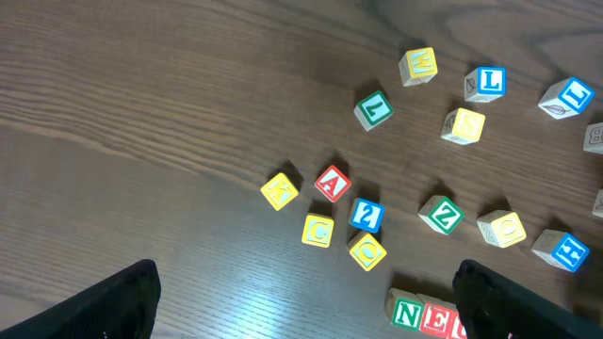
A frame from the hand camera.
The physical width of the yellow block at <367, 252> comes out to 35mm.
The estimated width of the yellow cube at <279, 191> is 31mm.
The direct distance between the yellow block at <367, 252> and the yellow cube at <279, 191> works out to 113mm.
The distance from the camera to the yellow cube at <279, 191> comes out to 327mm.
